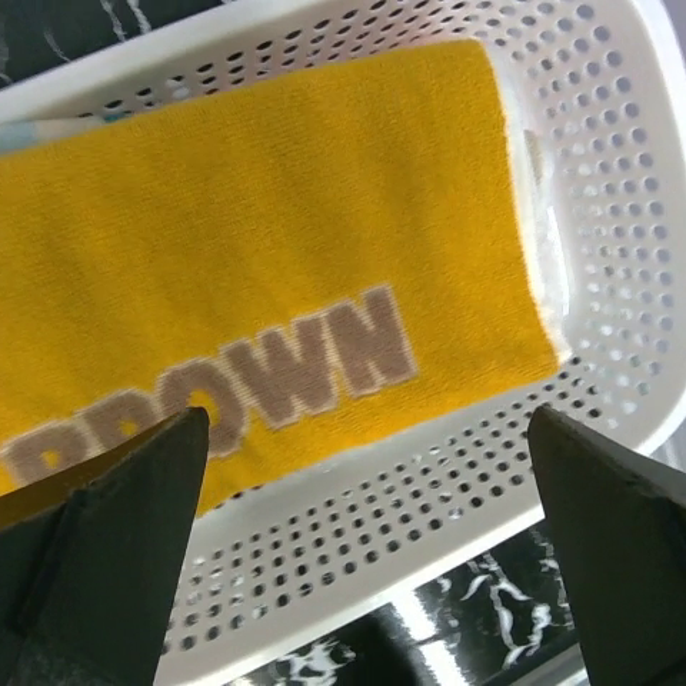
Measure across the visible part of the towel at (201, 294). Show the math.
Real size ≈ 12.9 cm
Opposite edges: (153, 114), (253, 485)
Size in the image = √((253 - 153)² + (485 - 114)²) = 384 px
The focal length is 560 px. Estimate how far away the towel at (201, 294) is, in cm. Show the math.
Distance from the camera = focal length × real size / size in the image = 560 × 12.9 / 384 = 18.8 cm
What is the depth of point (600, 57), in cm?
24.0
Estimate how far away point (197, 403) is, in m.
0.19
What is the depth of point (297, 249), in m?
0.18
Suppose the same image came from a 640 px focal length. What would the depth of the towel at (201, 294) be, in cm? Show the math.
Distance from the camera = focal length × real size / size in the image = 640 × 12.9 / 384 = 21.5 cm
